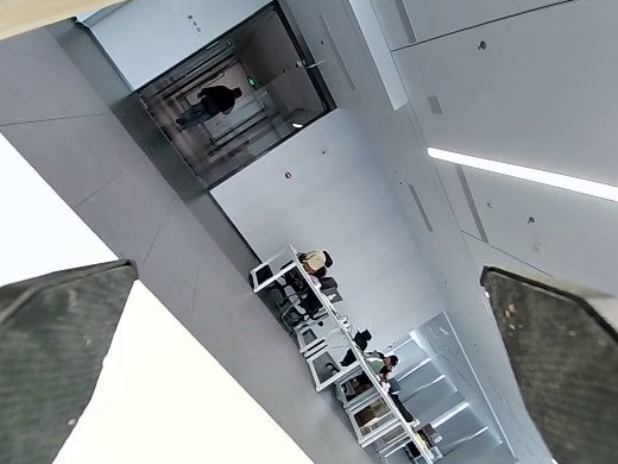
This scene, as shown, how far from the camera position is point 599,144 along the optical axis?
168.1 cm

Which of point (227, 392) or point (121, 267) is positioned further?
point (227, 392)

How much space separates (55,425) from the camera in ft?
0.22

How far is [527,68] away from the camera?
72.15 inches

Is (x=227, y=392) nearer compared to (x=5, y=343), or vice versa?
(x=5, y=343)

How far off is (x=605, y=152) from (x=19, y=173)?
2140 mm

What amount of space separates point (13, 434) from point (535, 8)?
2.13m

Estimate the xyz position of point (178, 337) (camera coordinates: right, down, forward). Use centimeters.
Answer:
(-16.5, 13.4, 45.4)

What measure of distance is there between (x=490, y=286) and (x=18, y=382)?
9.9 cm

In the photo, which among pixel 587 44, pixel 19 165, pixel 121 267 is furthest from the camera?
pixel 587 44

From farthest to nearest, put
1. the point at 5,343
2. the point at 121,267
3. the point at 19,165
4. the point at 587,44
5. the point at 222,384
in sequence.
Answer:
the point at 587,44 → the point at 222,384 → the point at 19,165 → the point at 121,267 → the point at 5,343

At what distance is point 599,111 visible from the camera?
1601mm

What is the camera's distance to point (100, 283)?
79 millimetres

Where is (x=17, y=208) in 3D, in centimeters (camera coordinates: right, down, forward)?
(-26.5, -2.1, 33.1)

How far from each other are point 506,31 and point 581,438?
222.4cm

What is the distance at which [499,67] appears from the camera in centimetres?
199.0

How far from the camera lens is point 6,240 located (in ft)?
0.98

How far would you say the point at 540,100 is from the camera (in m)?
1.86

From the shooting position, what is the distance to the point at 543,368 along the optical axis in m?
0.07

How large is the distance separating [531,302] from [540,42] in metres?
2.10

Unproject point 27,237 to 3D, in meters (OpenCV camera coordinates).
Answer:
(-0.250, 0.005, 0.323)

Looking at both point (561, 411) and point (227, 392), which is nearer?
point (561, 411)
